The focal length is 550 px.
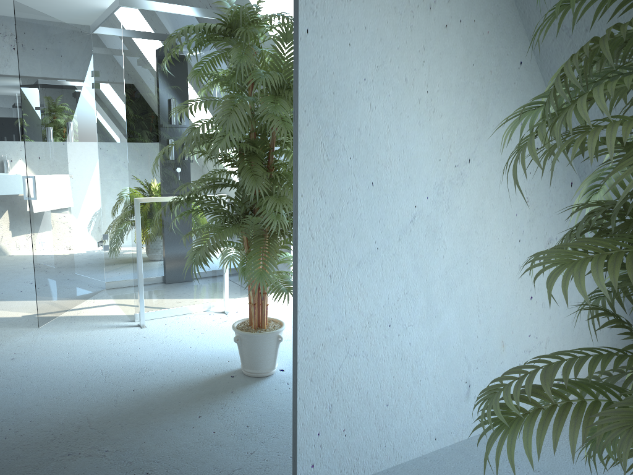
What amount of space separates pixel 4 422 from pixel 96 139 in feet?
2.45

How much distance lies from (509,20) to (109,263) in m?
1.68

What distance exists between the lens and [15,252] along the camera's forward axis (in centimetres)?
133

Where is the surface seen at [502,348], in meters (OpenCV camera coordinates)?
(0.79, 0.47, 2.33)

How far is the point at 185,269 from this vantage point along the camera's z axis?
156 cm

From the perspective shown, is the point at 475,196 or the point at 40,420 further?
the point at 475,196

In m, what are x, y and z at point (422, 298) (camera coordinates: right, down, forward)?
(0.40, 0.23, 2.04)

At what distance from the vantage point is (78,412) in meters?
1.46

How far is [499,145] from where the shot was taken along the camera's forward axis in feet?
7.02

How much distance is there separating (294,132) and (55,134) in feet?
2.20

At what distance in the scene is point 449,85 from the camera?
6.44 feet

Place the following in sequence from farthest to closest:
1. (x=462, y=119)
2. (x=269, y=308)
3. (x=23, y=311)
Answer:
(x=462, y=119), (x=269, y=308), (x=23, y=311)

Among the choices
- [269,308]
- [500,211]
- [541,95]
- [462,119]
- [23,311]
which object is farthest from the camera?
[500,211]

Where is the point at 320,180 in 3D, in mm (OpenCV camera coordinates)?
(13, -179, 1737)

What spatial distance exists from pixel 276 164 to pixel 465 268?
91 centimetres

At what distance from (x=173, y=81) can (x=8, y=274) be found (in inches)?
25.2

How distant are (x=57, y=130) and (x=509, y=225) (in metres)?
1.69

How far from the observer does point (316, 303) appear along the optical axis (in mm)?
1796

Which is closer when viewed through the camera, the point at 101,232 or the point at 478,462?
the point at 101,232

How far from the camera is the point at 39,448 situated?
56.1 inches

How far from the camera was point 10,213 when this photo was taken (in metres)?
1.31

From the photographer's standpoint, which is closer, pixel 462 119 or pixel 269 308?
pixel 269 308

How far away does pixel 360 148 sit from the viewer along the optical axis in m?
1.80
